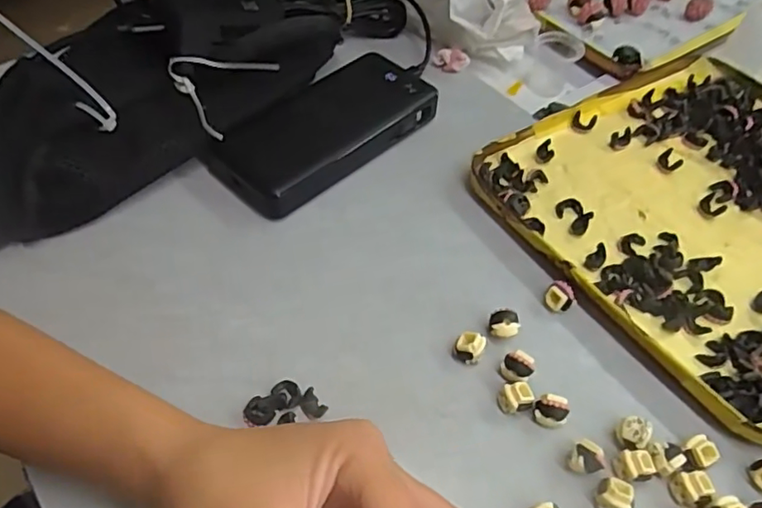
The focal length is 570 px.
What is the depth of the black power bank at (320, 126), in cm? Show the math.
Edges: (231, 191), (416, 71)
Real span ≈ 15.6 cm
Span in the image = sqrt((416 - 231)^2 + (191 - 71)^2) = 221 px
Distance = focal length * real span / span in the image = 570 * 15.6 / 221 = 40.2 cm
